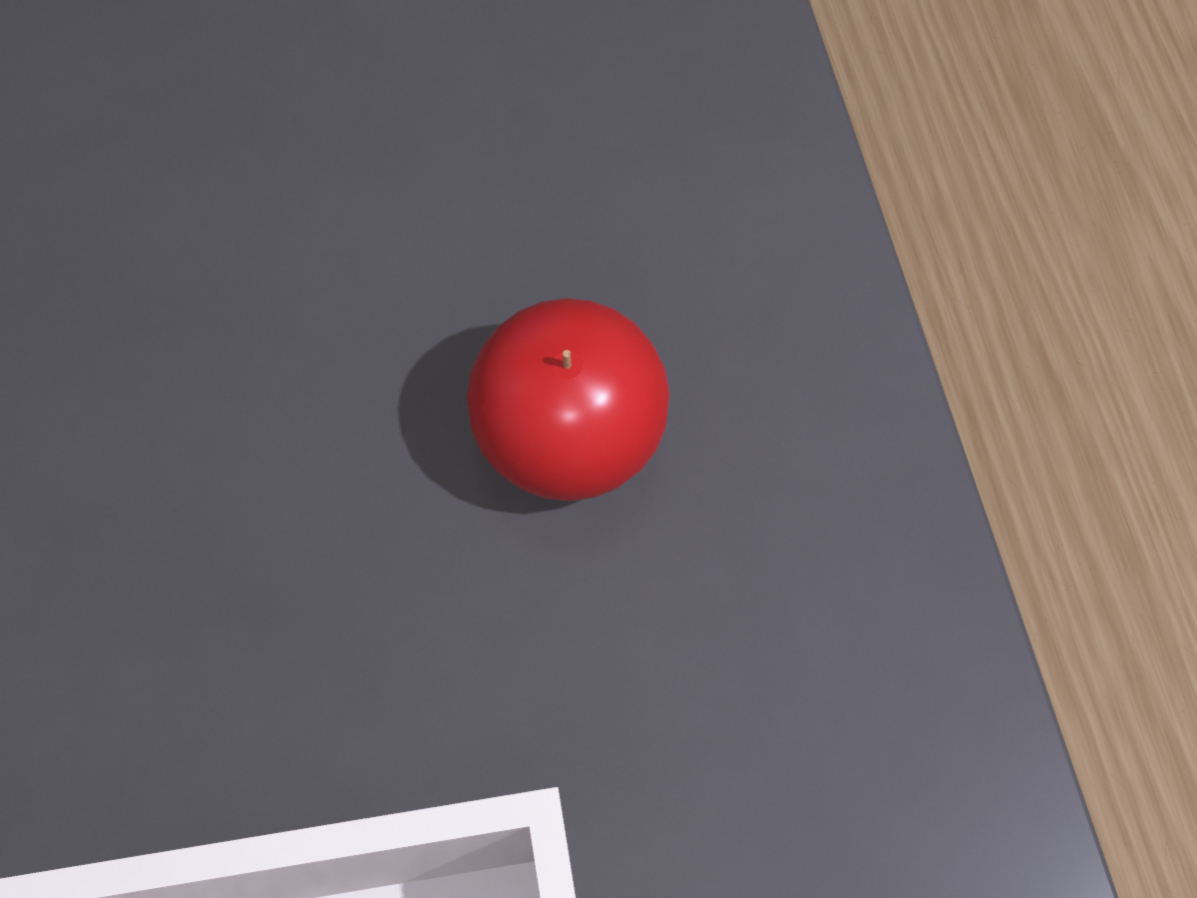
Find the depth of the spot at pixel 932,483. Measure in inches.
around 28.6 inches
What distance separates the spot at pixel 317,844 from the camera, in inches?
around 24.0 inches
Tell me the distance from the viewpoint to the spot at pixel 39,599. Measure in inches.
around 28.0 inches
Which is closer to the camera if you compare the spot at pixel 1048,621 and the spot at pixel 528,339?
the spot at pixel 528,339
please estimate depth for the spot at pixel 452,863
Measure in inches.
around 25.8 inches
how far away is the spot at pixel 452,863 from the spot at pixel 317,844
Measure in inches.
around 2.4 inches
I want to know how far the spot at pixel 932,483 is from the spot at pixel 39,599. Measure in inches.
around 12.4 inches
